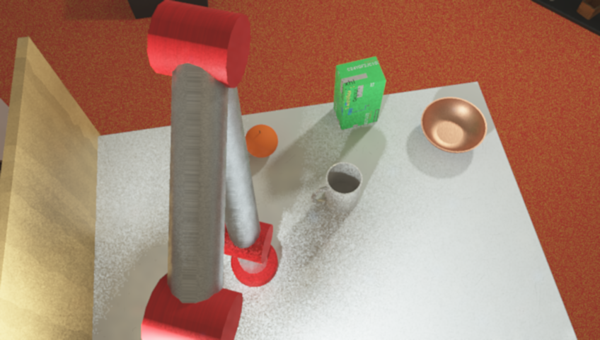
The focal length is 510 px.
Please tell me the depth of the spot at (324, 81) as seen from the camera. Report lengths in inches. Reply in plain English.
Answer:
The camera is 89.4 inches from the spot at (324, 81).
Please tell me the depth of the box at (358, 92) as seen from the camera. Report lengths in inches. Reply in plain English.
Answer:
The camera is 43.7 inches from the box at (358, 92).
Please tell me the depth of the bowl at (453, 125) as seen from the camera. Report lengths in inches. Reply in plain English.
Answer:
The camera is 48.4 inches from the bowl at (453, 125).
Please tell me the depth of the mug at (342, 183) as seen from the camera. Report lengths in inches. Reply in plain English.
Answer:
The camera is 45.9 inches from the mug at (342, 183).
Please tell me the depth of the spot at (354, 202) as seen from the camera. Report lengths in inches. Reply in plain English.
Answer:
The camera is 43.6 inches from the spot at (354, 202).
